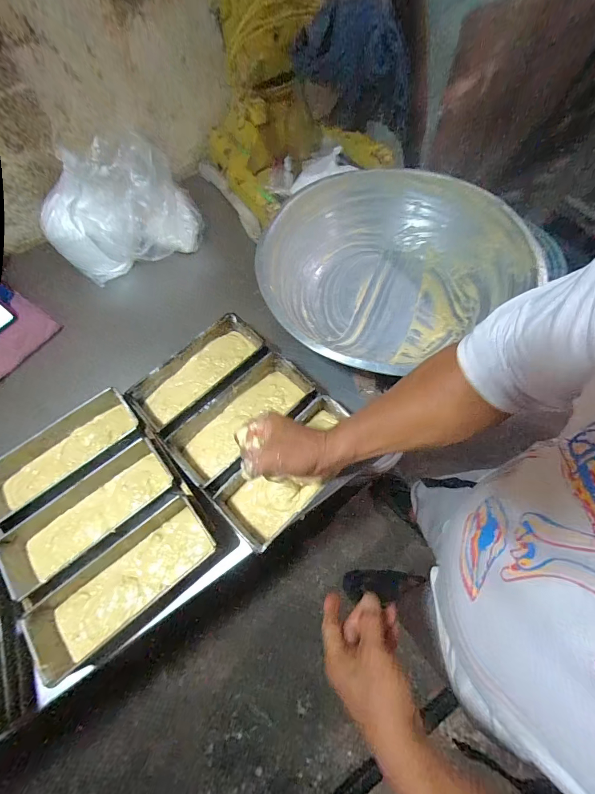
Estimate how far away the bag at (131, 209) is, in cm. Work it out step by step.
Endpoints: (46, 239), (185, 189)
Physical size ≈ 30.9 cm
Size in the image = √((185 - 46)² + (239 - 189)²) = 148 px
Focal length ≈ 340 px
Depth = focal length · physical size / size in the image = 340 · 30.9 / 148 = 71.0 cm
